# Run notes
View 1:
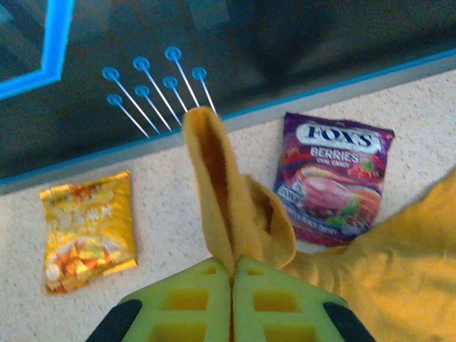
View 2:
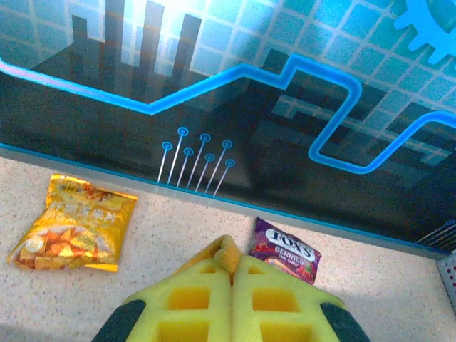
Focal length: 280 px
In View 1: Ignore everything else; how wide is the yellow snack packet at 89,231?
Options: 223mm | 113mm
113mm
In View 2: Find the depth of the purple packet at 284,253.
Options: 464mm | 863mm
464mm
